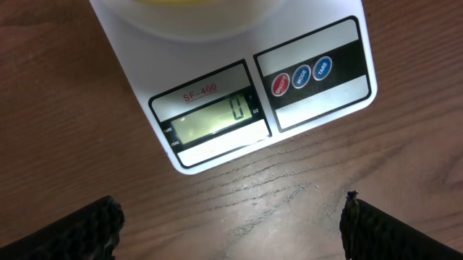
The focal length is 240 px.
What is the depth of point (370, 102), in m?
0.16
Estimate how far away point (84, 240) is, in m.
0.08
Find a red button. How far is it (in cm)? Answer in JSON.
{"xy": [280, 84], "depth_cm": 15.3}
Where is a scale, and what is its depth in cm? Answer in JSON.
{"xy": [240, 87], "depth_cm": 15.2}
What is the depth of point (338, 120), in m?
0.18
